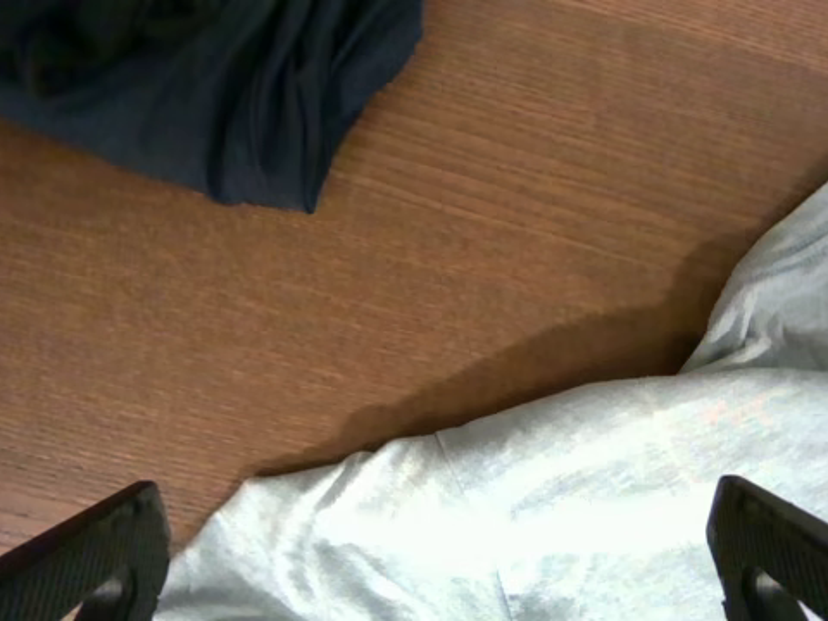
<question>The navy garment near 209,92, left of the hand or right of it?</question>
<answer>left</answer>
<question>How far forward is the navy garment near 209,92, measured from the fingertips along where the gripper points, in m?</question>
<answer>0.138m</answer>
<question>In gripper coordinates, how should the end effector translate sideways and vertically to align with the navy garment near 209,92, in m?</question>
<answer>0.081m left; 0.055m up</answer>
